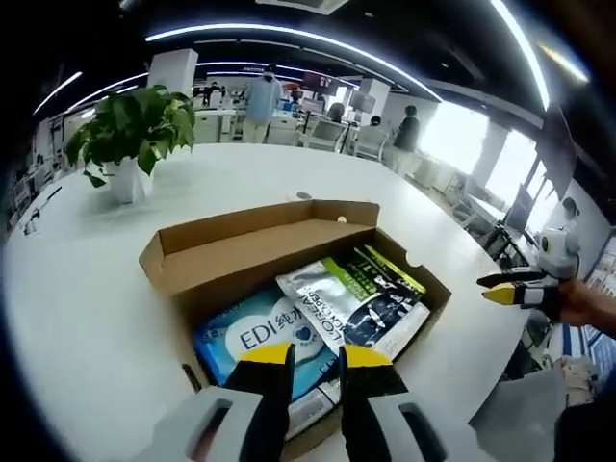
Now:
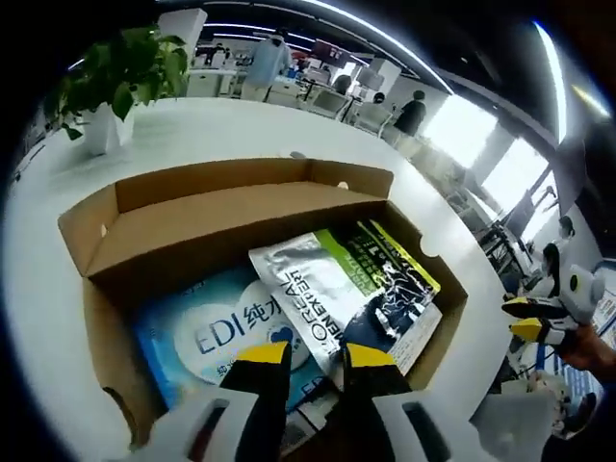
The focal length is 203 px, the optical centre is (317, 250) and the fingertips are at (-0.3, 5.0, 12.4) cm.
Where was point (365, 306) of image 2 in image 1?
[360, 308]
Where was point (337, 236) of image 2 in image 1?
[338, 261]
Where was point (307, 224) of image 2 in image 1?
[315, 254]
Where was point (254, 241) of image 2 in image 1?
[279, 269]
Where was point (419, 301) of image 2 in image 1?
[406, 302]
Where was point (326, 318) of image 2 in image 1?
[332, 317]
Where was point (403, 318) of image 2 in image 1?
[392, 314]
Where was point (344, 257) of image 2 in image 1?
[343, 275]
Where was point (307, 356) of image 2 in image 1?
[322, 345]
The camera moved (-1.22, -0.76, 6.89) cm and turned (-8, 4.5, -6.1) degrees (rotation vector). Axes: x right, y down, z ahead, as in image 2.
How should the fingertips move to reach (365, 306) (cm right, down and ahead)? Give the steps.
Match in image 1: (360, 308)
Lens distortion: small
Corrected for the turn = (360, 308) rotated by (8, -4.5, 6.1) degrees = (338, 281)
Disparity in x = 338 - 365 = -27 px
Pixels from centre = 338 - 317 = 21 px
Depth = (focal length · move right - pixels from centre · move ahead) / disparity = (203 · (-1.22) - 21 · 6.89) / (-27) = (-247.66 - 144.69) / (-27) = -392.35 / (-27) = 14.5 cm
Right of the camera ≈ 3.6 cm
Down from the camera ≈ 4.2 cm
From the fingertips = (right, down, depth) - fingertips = (3.6, 4.2, 14.5) - (-0.3, 5.0, 12.4) = (3.9, -0.8, 2.1) cm
Would closing now pinch that exact spot? no
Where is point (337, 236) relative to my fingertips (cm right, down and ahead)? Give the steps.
Match in image 1: (338, 261)
Lens distortion: small
Corrected for the turn = (338, 261) rotated by (8, -4.5, 6.1) degrees = (322, 234)
Disparity in x = 322 - 337 = -15 px
Pixels from centre = 322 - 317 = 5 px
Depth = (focal length · move right - pixels from centre · move ahead) / disparity = (203 · (-1.22) - 5 · 6.89) / (-15) = (-247.66 - 34.45) / (-15) = -282.11 / (-15) = 18.8 cm
Right of the camera = (x - centre x) · depth / focal length = (337 - 317) · 18.8 / 203 = 1.9 cm
Down from the camera = (y - centre y) · depth / focal length = (236 - 250) · 18.8 / 203 = -1.3 cm
From the fingertips = (right, down, depth) - fingertips = (1.9, -1.3, 18.8) - (-0.3, 5.0, 12.4) = (2.2, -6.3, 6.4) cm
Would closing now pinch that exact spot? no
